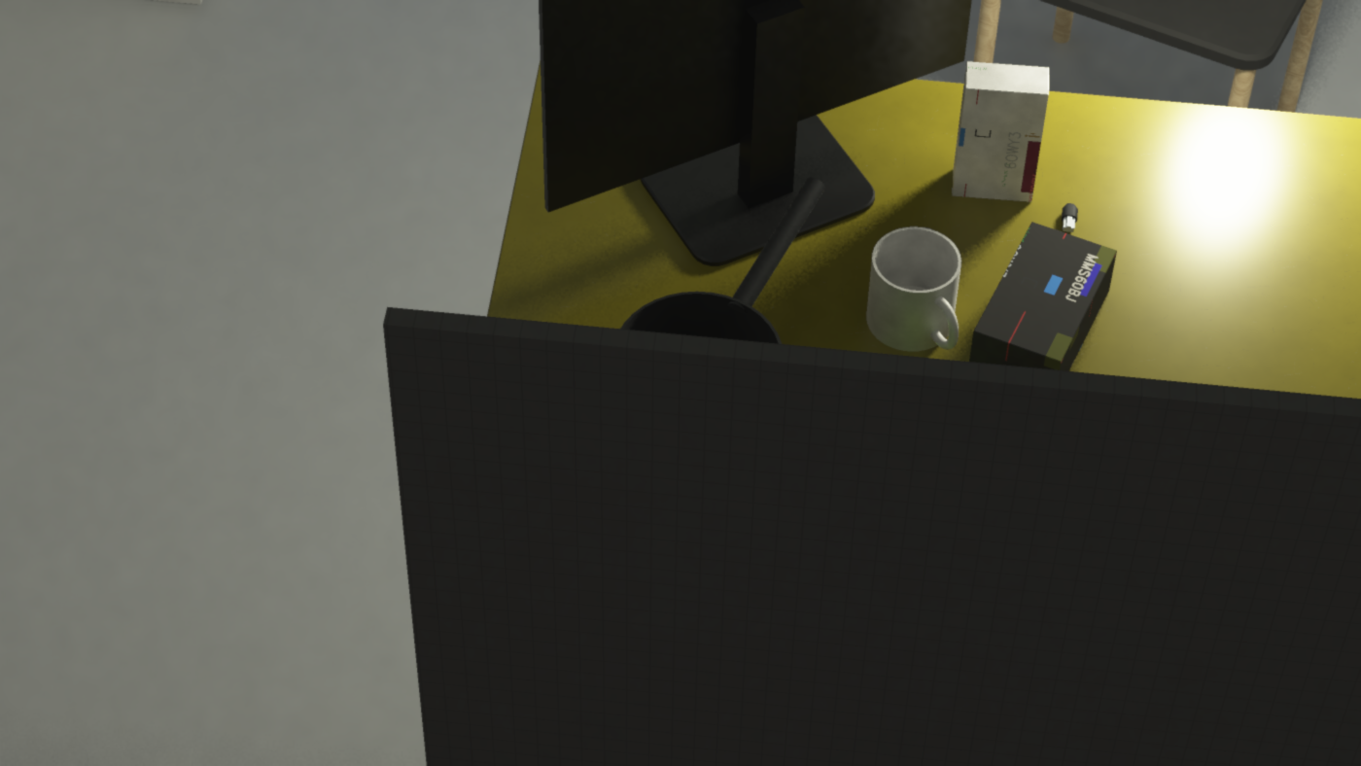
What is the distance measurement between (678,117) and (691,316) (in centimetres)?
21.4

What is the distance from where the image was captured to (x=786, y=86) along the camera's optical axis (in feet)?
9.771

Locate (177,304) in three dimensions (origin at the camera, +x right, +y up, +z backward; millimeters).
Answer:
(-741, 115, -4224)

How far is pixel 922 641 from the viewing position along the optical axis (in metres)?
2.679

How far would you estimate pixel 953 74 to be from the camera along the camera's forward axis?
4562mm

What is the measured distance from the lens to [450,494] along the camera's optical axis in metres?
2.587

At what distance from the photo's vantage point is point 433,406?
8.180 ft

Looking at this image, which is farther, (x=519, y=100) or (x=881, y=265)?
(x=519, y=100)

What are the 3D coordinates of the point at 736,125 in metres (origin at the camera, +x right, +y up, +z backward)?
(0.059, 0.272, -3.028)

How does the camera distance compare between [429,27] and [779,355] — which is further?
[429,27]

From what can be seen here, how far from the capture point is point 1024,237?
299.7 cm

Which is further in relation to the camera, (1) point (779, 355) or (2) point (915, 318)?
(2) point (915, 318)

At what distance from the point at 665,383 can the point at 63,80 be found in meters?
2.349

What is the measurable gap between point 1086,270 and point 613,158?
50.3 cm

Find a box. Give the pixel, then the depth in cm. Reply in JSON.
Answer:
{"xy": [999, 131], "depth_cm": 304.2}

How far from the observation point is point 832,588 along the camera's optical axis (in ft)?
8.633

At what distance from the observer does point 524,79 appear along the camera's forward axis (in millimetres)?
4540

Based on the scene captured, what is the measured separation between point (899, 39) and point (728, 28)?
23.4 centimetres
